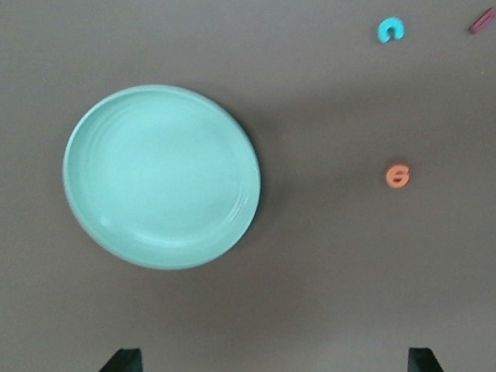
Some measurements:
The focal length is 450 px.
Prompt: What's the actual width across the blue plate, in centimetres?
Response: 19.7 cm.

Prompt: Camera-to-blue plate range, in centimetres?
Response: 47.4 cm.

